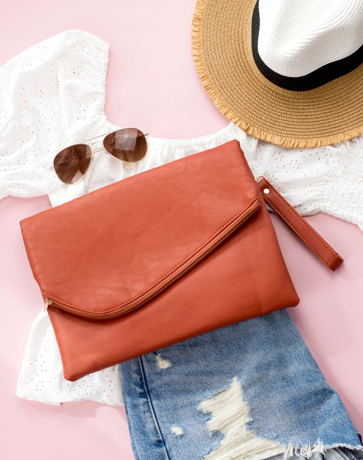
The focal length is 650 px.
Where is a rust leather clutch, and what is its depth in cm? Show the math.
Position in the image: (158, 259)
Endpoints: (44, 300), (293, 210)
Size in pixels = sqrt((293 - 44)**2 + (300 - 210)**2) = 265 px
Real size ~ 34.5 cm
Distance from the camera = focal length * real size / size in pixels = 650 * 34.5 / 265 = 84.6 cm
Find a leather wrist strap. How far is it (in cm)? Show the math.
Position in the image: (299, 224)
Endpoints: (256, 180), (337, 267)
Size in pixels = sqrt((337 - 256)**2 + (267 - 180)**2) = 119 px
Real size ~ 16.8 cm
Distance from the camera = focal length * real size / size in pixels = 650 * 16.8 / 119 = 91.8 cm
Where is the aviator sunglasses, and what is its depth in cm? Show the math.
Position in the image: (111, 143)
Endpoints: (54, 169), (145, 135)
Size in pixels = sqrt((145 - 54)**2 + (169 - 135)**2) = 97 px
Real size ~ 13.9 cm
Distance from the camera = focal length * real size / size in pixels = 650 * 13.9 / 97 = 93.1 cm
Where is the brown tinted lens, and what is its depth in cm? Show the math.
Position in the image: (126, 144)
Endpoints: (103, 141), (146, 147)
Size in pixels = sqrt((146 - 103)**2 + (147 - 141)**2) = 43 px
Real size ~ 6.2 cm
Distance from the camera = focal length * real size / size in pixels = 650 * 6.2 / 43 = 93.7 cm
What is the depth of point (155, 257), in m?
0.841
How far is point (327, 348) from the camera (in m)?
0.943
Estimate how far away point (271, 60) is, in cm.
86.2
